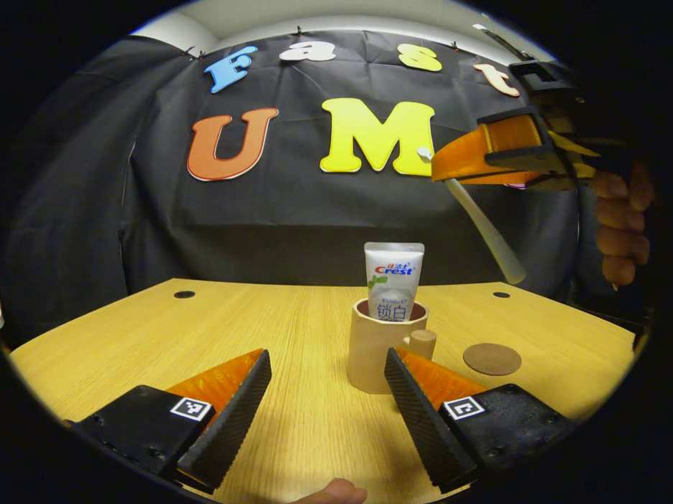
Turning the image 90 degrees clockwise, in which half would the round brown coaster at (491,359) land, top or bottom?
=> bottom
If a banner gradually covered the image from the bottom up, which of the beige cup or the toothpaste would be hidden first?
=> the beige cup
